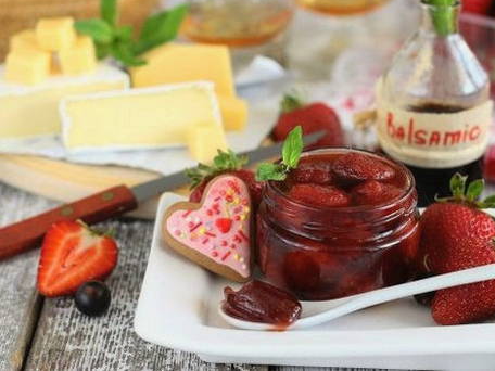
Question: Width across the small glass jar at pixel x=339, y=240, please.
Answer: 0.069 metres

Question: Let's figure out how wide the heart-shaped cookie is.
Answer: 0.043 metres

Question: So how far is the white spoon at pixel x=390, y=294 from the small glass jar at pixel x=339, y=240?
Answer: 0.032 metres

